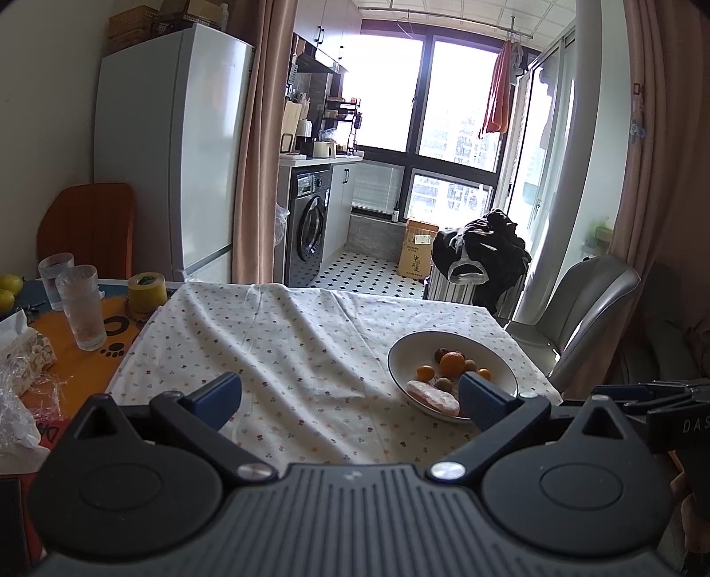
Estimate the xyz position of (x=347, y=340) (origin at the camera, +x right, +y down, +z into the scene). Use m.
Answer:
(-0.007, 0.075, 0.563)

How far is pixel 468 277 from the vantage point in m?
1.375

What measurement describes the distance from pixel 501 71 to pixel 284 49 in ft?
5.068

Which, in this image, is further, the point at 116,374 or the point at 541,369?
the point at 541,369

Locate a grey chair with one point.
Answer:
[586,306]

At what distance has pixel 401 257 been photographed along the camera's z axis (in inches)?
106.93

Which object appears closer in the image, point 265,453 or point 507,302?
point 265,453

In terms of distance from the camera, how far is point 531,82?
1.745 metres

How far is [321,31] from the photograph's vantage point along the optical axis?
1654 mm

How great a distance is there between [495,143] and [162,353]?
9.480 feet

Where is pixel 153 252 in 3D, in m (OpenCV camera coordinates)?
(-0.709, -0.158, 1.024)

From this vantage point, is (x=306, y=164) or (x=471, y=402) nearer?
(x=471, y=402)

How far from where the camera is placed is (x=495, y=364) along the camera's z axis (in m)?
0.502

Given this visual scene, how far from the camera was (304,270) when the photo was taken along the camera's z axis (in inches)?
86.19

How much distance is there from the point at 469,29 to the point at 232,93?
238.5 cm

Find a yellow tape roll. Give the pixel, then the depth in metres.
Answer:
[147, 291], 0.529 metres

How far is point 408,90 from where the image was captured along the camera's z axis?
2499mm

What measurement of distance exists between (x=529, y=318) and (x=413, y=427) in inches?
49.36

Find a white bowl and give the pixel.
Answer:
(484,357)

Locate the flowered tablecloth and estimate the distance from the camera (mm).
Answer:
(284, 337), 544 mm

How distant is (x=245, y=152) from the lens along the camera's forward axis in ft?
3.900
